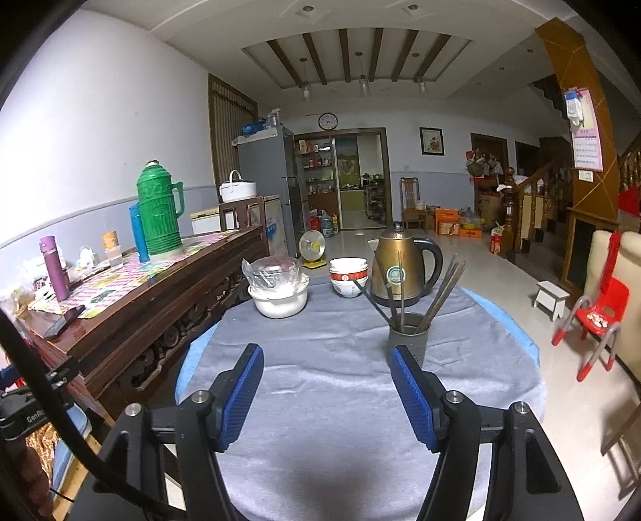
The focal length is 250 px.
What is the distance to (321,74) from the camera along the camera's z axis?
2.753m

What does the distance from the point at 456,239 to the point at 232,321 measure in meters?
4.030

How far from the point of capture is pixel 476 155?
3854mm

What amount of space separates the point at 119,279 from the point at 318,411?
683 mm

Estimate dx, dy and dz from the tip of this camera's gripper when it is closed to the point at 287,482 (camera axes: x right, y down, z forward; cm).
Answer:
(-5.4, 24.6, 13.2)

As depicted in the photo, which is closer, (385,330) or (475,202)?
(385,330)

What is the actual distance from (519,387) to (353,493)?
35.8 cm

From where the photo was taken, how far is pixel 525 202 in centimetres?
225.4

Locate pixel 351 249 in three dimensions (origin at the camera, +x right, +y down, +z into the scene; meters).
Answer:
(0.394, -0.500, 3.609)

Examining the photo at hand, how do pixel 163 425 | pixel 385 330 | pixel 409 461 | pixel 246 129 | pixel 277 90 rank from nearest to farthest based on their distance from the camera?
1. pixel 163 425
2. pixel 409 461
3. pixel 385 330
4. pixel 246 129
5. pixel 277 90

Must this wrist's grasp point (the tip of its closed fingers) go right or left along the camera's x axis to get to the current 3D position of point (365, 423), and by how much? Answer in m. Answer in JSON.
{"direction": "right", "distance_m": 0.067}

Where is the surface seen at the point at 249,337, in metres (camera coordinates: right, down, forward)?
(-0.197, 0.144, 0.619)

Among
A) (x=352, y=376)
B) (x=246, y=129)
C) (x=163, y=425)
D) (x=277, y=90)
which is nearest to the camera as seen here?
(x=163, y=425)

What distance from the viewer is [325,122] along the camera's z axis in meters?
4.077

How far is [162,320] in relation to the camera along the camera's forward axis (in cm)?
50.3

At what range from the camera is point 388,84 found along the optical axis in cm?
314.2

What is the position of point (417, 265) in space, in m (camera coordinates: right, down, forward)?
(0.264, -0.051, 0.666)

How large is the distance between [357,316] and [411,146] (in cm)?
466.2

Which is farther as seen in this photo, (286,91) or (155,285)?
(286,91)

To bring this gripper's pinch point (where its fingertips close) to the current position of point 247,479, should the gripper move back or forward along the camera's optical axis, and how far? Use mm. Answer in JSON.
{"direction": "forward", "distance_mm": 134}

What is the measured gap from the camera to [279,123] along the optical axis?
8.738ft

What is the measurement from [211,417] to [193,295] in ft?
2.159

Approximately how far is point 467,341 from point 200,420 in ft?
1.930

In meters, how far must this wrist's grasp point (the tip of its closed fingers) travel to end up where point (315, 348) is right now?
0.448

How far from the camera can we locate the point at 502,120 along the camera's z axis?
3.329m

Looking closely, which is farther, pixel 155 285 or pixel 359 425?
pixel 155 285

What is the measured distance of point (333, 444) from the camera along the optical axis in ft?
1.061
